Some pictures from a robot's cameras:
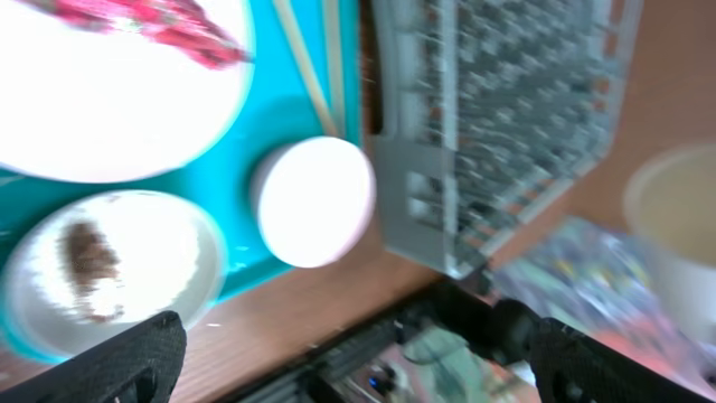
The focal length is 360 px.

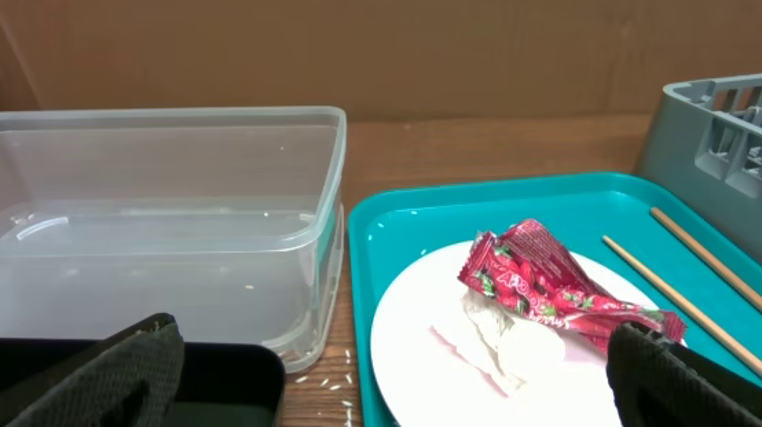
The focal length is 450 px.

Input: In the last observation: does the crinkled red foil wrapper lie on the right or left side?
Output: right
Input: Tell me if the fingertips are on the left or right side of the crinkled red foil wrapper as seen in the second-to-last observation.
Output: right
